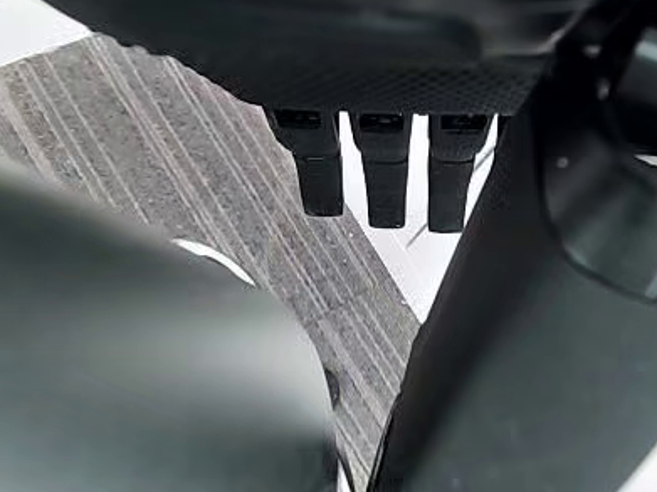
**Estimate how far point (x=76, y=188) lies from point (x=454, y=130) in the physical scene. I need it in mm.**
633

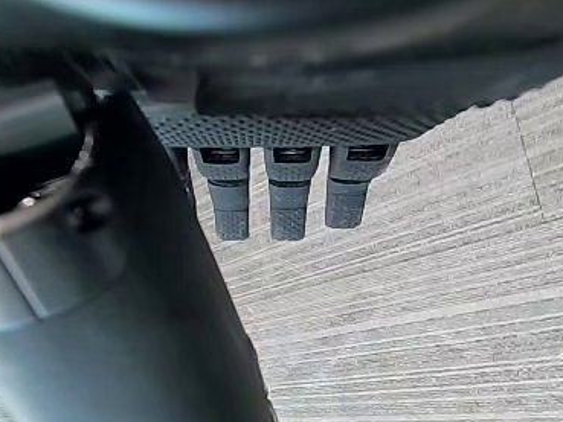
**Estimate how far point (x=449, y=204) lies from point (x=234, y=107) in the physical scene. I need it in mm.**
590

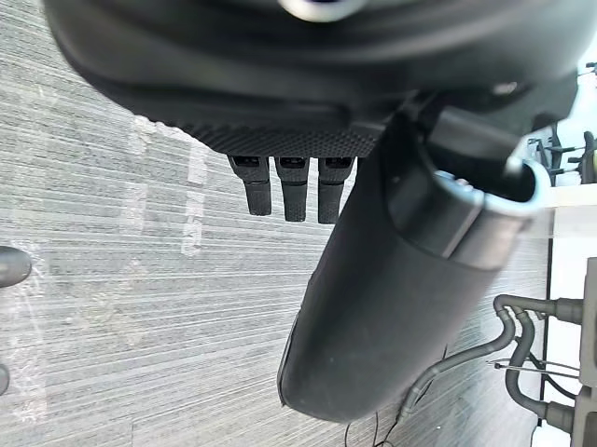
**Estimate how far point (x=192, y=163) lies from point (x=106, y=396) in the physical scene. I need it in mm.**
475

